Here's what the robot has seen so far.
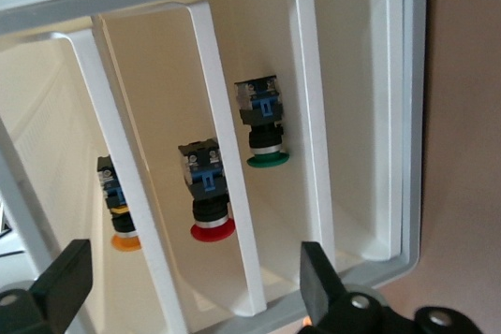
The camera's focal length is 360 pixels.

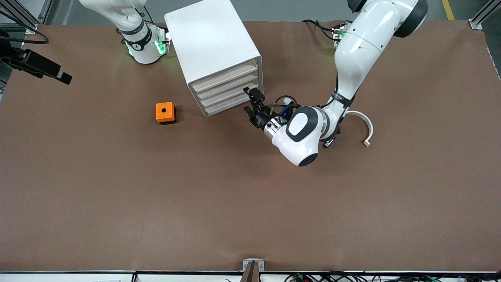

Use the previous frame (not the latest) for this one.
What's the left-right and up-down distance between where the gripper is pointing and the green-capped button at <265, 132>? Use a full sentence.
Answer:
To point right at the green-capped button at <265, 132>, I need to shift 51 millimeters right and 42 millimeters up.
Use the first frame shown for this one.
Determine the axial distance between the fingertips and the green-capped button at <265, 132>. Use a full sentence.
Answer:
Along the gripper's pointing direction, the green-capped button at <265, 132> lies ahead of the fingertips by 159 millimeters.
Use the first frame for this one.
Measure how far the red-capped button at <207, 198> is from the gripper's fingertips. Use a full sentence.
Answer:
From the end effector fingertips to the red-capped button at <207, 198> it is 121 millimeters.
